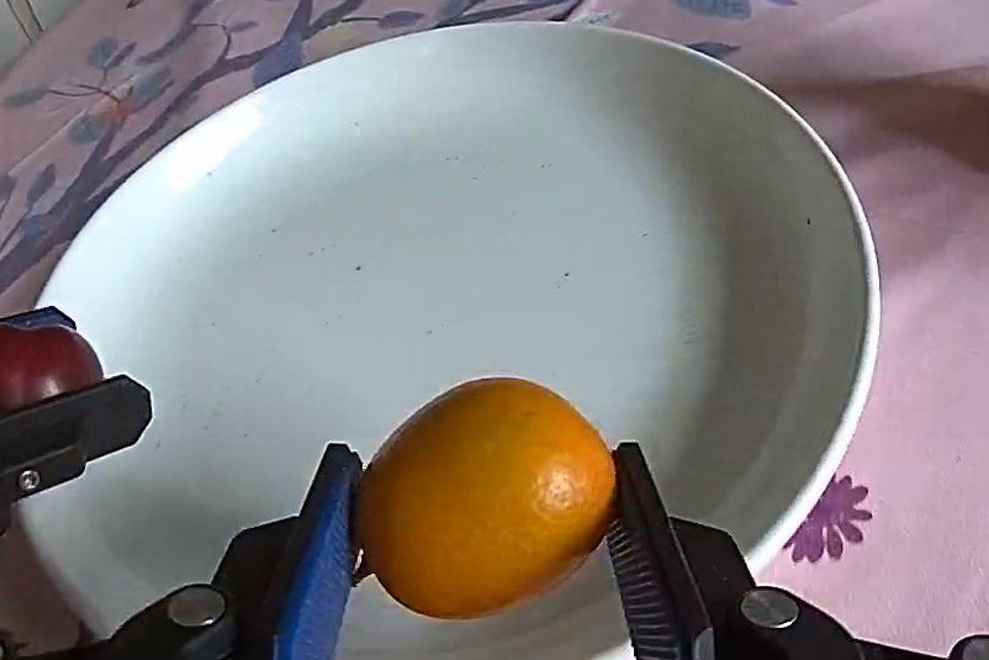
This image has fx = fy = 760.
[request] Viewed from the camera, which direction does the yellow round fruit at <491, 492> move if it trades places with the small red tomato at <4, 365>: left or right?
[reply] Left
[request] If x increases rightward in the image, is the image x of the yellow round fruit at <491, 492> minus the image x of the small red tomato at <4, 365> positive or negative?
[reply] Positive
